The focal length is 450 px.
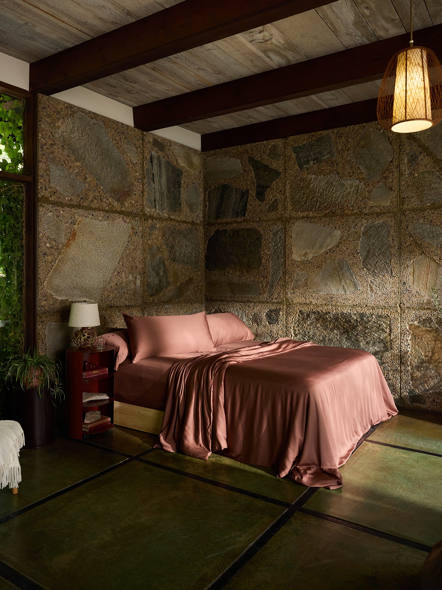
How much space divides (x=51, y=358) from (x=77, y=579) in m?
2.31

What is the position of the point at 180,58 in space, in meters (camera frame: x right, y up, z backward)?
(-0.33, 1.90, -3.63)

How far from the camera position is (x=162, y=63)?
12.2 ft

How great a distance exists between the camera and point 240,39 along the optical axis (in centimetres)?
333

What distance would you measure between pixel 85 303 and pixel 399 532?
278cm

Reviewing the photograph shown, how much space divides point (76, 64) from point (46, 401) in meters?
2.53

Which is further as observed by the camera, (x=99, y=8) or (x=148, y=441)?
(x=148, y=441)

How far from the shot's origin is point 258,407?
10.1 feet

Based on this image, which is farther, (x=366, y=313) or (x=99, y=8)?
(x=366, y=313)

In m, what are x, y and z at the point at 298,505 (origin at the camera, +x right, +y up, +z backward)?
(0.44, -1.19, -2.56)

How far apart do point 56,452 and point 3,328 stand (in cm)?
112

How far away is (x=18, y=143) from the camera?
3785 mm

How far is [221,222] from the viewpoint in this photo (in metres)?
5.63

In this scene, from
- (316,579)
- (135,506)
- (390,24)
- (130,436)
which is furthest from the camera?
(130,436)

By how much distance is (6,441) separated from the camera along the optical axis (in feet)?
8.28

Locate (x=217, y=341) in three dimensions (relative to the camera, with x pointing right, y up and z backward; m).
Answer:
(-0.04, -0.47, -4.57)

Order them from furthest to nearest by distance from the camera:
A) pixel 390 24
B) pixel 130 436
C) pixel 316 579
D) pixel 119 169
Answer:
pixel 119 169, pixel 130 436, pixel 390 24, pixel 316 579

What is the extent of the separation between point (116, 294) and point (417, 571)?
3.48m

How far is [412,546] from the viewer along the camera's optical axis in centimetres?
216

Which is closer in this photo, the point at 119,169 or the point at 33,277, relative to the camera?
the point at 33,277

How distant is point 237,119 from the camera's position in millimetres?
5105

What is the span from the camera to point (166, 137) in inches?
203

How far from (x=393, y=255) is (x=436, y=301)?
0.59 meters
